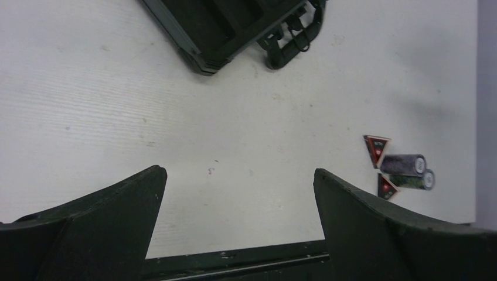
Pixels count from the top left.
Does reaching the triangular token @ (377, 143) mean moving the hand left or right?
right

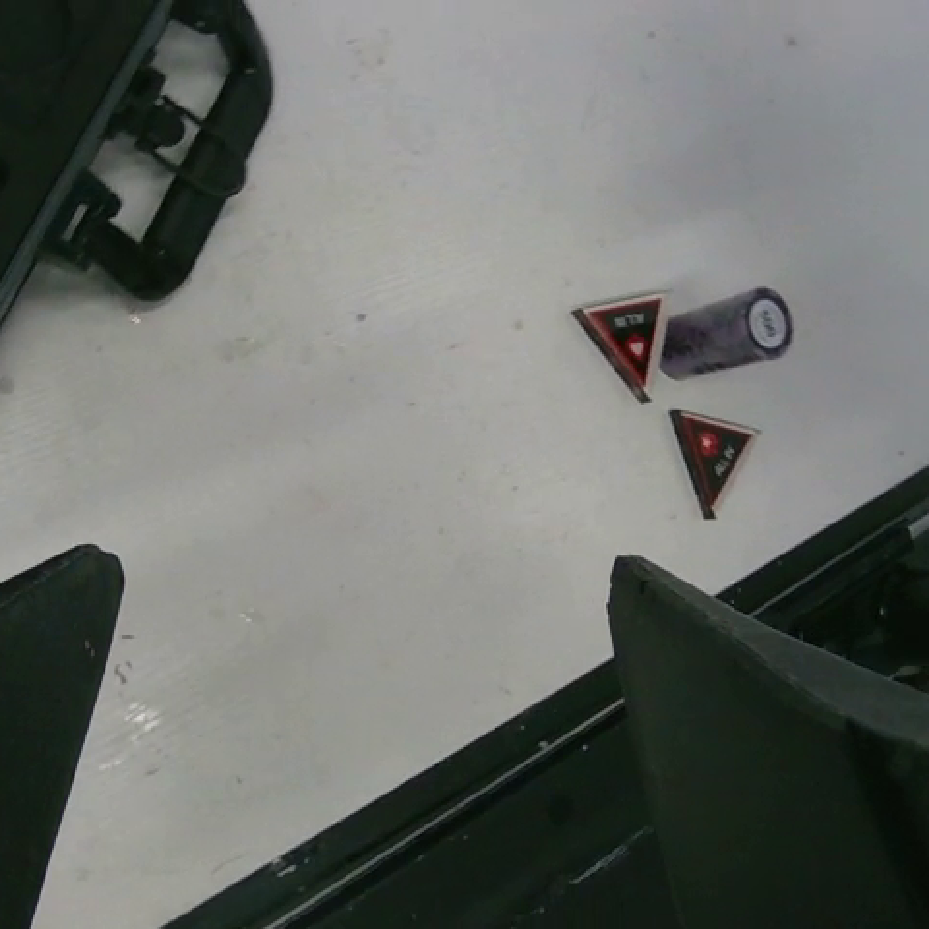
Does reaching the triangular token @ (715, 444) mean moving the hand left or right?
right

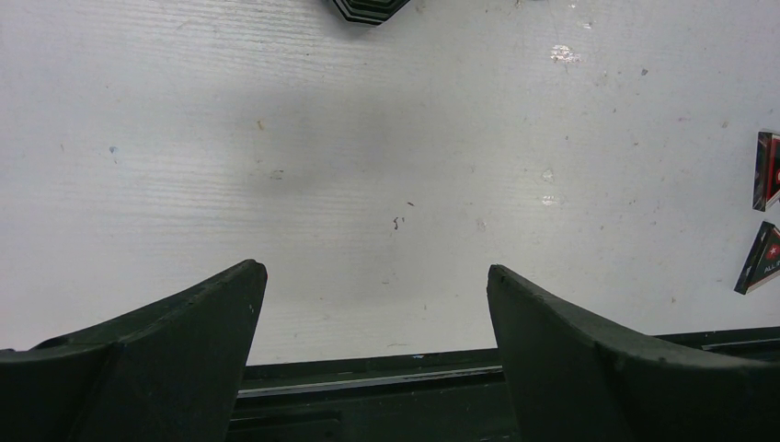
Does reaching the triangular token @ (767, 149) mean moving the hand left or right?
right

